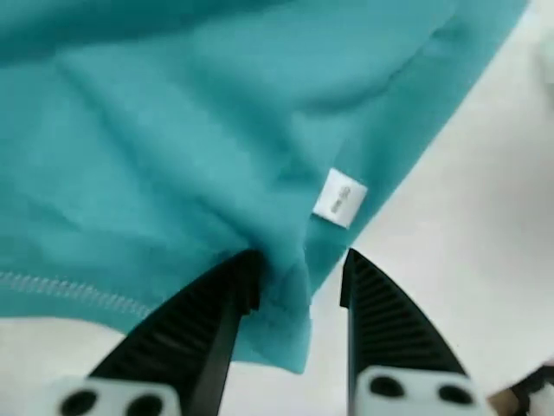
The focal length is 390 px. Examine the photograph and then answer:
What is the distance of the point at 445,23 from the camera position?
10.7 centimetres

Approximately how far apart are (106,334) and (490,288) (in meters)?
0.144

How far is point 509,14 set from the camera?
10.6cm

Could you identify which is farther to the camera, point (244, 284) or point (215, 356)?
point (244, 284)

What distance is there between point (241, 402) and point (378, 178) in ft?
0.367

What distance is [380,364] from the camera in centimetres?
8.2

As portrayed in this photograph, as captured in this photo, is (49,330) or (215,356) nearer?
(215,356)

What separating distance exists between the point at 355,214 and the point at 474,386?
2.60 inches

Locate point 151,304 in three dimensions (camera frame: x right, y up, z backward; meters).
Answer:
(-0.044, -0.034, -0.138)

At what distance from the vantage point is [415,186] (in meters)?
0.127

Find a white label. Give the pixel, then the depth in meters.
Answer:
(339,198), 0.129 meters

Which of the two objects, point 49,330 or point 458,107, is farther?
point 49,330

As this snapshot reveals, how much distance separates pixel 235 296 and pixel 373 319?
40 mm

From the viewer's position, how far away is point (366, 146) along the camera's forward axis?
12.2cm

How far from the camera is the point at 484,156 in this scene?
0.124m

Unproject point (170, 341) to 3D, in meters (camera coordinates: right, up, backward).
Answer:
(-0.024, -0.030, -0.090)

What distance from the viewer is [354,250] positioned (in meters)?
0.131

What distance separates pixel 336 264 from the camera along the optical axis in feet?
0.455
